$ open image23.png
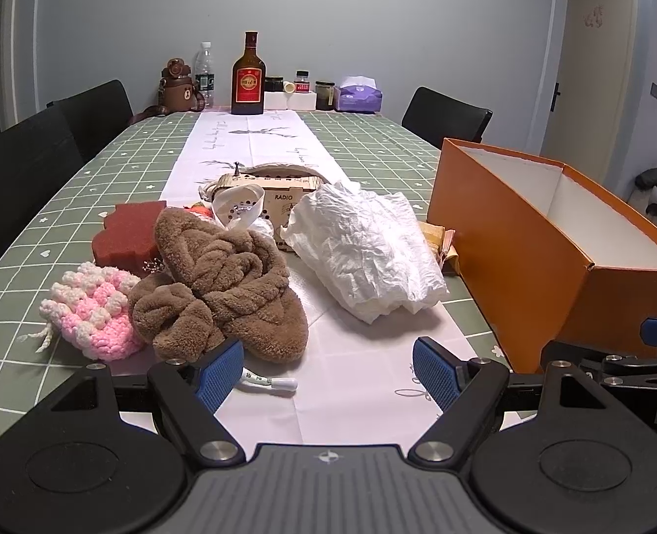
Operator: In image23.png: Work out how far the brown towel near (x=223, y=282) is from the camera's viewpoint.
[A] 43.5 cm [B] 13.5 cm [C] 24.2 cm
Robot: [C]
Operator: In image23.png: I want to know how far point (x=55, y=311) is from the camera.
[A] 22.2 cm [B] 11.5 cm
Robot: [A]
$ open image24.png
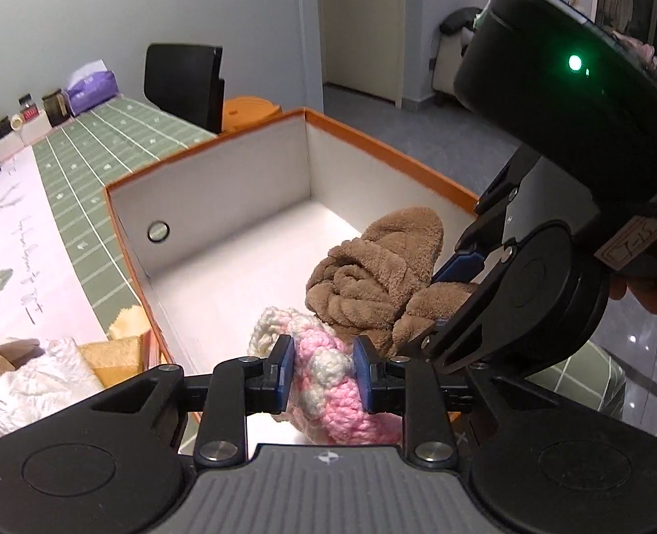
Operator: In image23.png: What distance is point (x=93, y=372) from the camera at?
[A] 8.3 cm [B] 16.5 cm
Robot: [A]
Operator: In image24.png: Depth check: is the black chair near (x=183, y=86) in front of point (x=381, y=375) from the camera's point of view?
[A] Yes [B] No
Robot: [B]
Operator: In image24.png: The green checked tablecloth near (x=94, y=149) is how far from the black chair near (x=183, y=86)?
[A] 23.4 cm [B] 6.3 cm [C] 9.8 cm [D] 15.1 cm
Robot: [A]
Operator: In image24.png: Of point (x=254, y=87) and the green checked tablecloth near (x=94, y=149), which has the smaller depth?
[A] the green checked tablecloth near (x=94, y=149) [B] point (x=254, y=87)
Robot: [A]
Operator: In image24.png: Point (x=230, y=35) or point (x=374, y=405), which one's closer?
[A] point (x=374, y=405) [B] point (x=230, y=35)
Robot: [A]
